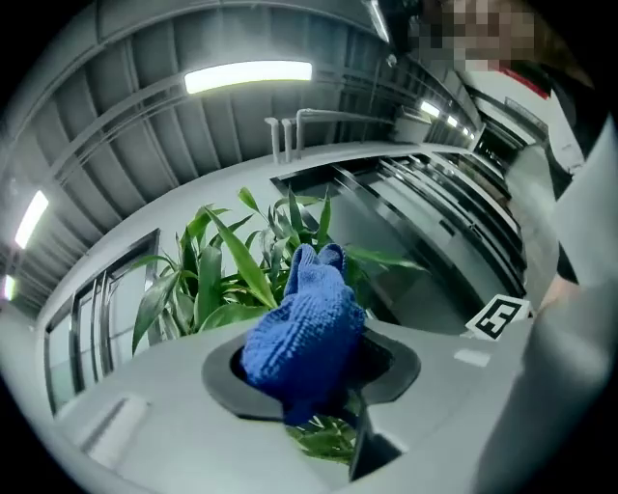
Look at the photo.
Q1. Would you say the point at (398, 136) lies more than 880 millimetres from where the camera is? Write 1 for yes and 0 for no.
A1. 1

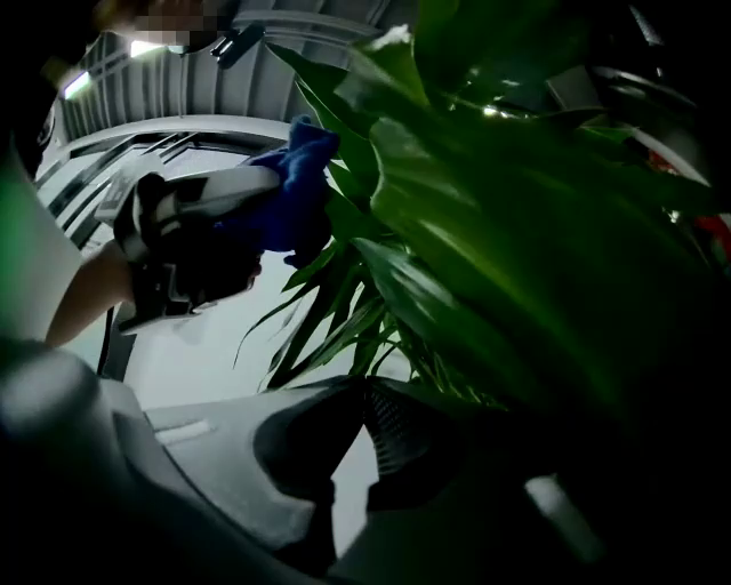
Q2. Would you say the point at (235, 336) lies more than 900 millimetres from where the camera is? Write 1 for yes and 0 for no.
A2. 0

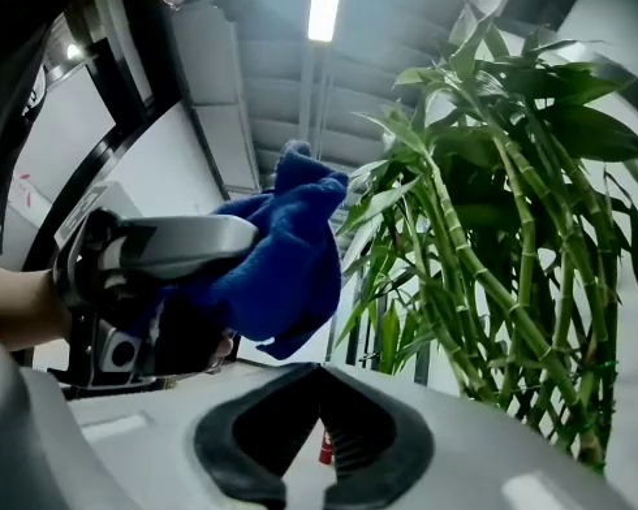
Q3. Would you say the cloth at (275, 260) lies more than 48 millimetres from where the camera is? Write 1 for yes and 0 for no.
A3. 1

